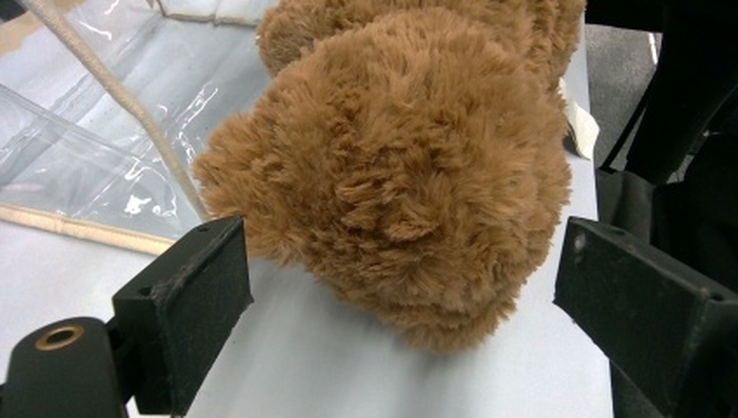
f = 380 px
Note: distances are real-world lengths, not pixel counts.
The distance from the point at (667, 42) to the point at (319, 356) is 0.459 m.
In the real scene, the point at (265, 373) and the point at (630, 68) are separated by 1.711 m, point to point.
When the point at (630, 68) and the point at (561, 159) are compared by distance to the camera, the closer is the point at (561, 159).
